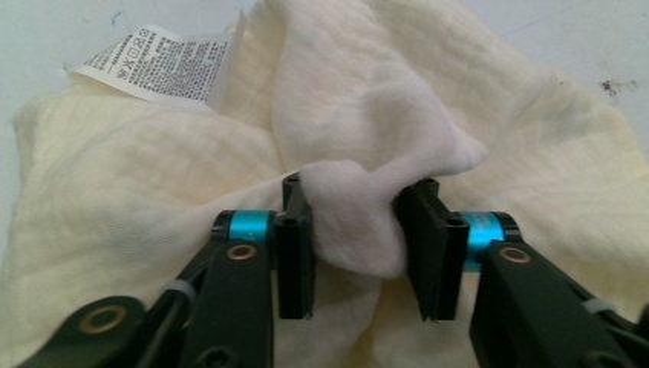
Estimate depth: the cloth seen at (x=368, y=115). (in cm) Approx. 11.2 cm
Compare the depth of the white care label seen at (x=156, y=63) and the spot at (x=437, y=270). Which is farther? The white care label seen at (x=156, y=63)
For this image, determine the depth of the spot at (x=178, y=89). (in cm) Approx. 13.3 cm
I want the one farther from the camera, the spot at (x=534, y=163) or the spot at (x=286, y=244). The spot at (x=534, y=163)
